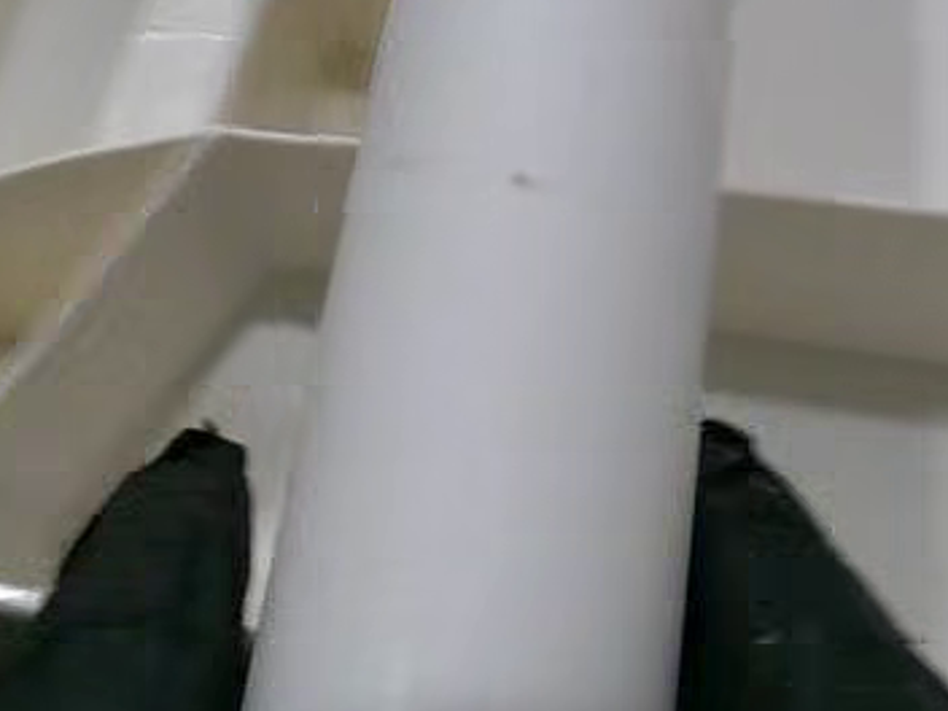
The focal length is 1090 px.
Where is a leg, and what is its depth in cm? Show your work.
Location: (534, 235)
Opposite edges: (322, 328), (700, 362)
Span in the image = √((700 − 322)² + (362 − 328)²) = 380 px
Actual span ≈ 2.8 cm
Depth = focal length × actual span ÷ span in the image = 1090 × 2.8 ÷ 380 = 8.0 cm
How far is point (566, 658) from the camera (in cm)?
6.8
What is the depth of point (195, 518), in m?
0.082
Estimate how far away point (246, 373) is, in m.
0.130
